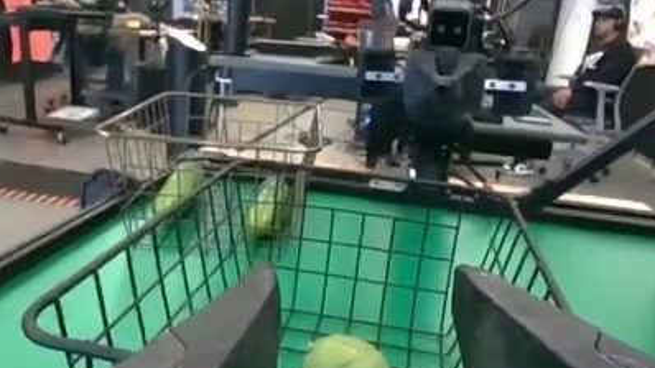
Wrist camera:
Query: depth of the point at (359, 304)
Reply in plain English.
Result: Maybe 0.465 m.
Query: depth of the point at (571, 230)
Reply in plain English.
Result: Maybe 0.713 m.
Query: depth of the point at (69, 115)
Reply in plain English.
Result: Maybe 4.100 m.
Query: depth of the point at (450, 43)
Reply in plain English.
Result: Maybe 0.565 m.
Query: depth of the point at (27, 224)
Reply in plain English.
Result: Maybe 2.768 m.
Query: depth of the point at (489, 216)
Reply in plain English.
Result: Maybe 0.729 m.
